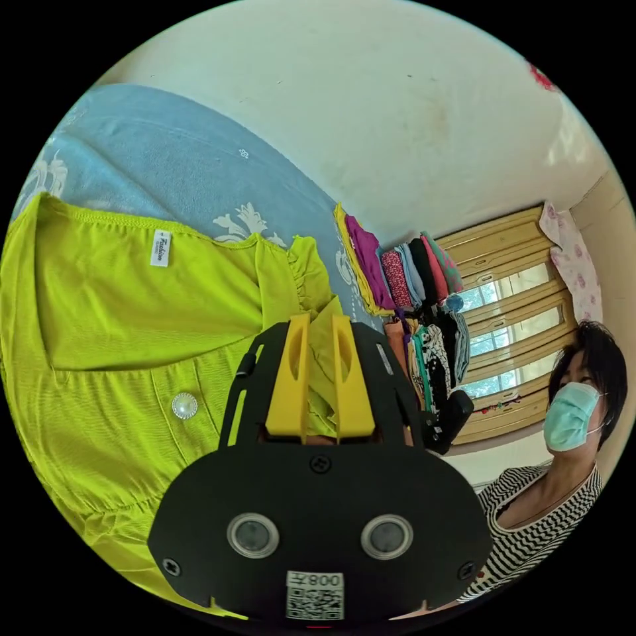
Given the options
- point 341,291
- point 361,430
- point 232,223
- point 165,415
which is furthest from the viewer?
point 341,291

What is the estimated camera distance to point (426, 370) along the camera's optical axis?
61.3cm

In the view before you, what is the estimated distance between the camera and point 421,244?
96.9cm

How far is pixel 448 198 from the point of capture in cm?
76.5

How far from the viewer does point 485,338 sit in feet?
3.91

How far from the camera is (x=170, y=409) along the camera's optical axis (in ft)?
0.36

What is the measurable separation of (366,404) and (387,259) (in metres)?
1.14

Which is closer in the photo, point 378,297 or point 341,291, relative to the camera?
point 341,291

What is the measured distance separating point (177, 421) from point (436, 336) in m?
0.83

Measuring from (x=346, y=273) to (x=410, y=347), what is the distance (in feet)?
1.18

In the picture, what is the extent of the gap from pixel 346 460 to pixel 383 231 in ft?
4.17

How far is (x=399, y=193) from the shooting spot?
709 mm

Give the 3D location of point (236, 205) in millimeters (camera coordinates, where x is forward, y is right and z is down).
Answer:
(232, -124, -177)

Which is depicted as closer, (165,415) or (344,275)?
(165,415)

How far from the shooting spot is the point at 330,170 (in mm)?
520

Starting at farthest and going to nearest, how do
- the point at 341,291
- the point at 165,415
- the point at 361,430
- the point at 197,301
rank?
1. the point at 341,291
2. the point at 197,301
3. the point at 165,415
4. the point at 361,430

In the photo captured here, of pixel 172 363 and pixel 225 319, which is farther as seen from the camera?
pixel 225 319

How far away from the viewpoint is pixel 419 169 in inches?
21.72

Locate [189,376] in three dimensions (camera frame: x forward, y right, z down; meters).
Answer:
(0.134, -0.112, 0.046)

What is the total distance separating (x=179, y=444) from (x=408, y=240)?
1.64m

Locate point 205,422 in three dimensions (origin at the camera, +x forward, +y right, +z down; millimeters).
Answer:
(133, -100, 87)

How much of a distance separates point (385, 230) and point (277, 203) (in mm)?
977

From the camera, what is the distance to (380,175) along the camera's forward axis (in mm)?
578
